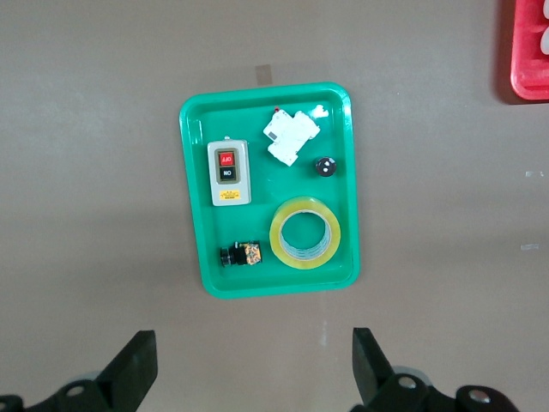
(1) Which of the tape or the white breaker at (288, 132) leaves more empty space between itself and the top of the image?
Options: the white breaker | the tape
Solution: the tape
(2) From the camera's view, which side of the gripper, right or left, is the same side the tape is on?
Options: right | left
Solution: right
